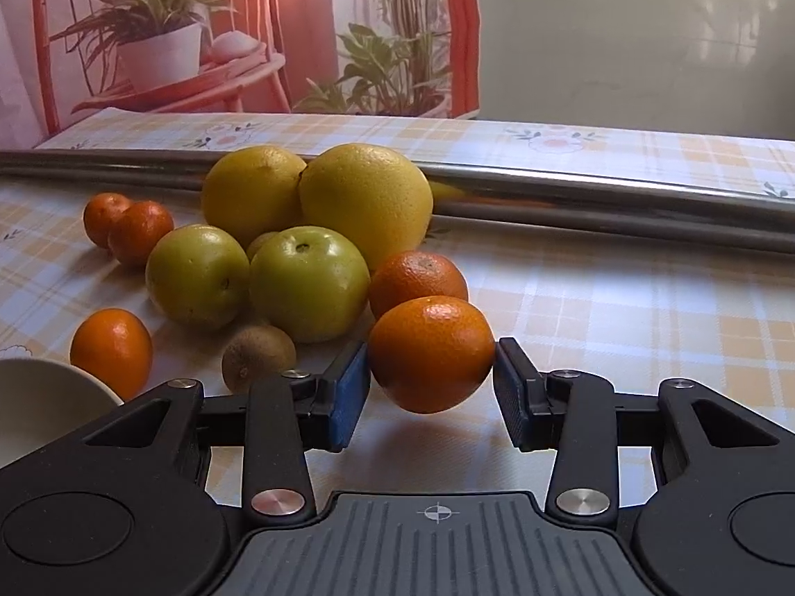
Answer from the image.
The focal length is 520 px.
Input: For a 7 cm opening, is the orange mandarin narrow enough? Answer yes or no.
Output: yes
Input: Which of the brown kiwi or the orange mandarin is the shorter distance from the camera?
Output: the orange mandarin
